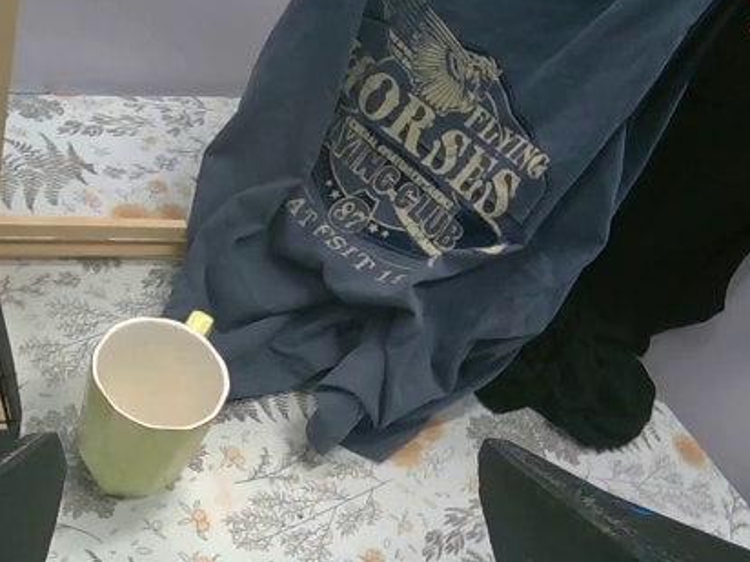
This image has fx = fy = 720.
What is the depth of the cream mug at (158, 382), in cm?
47.6
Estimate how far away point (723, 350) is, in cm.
76.2
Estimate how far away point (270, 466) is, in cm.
55.1
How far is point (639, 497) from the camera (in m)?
0.685
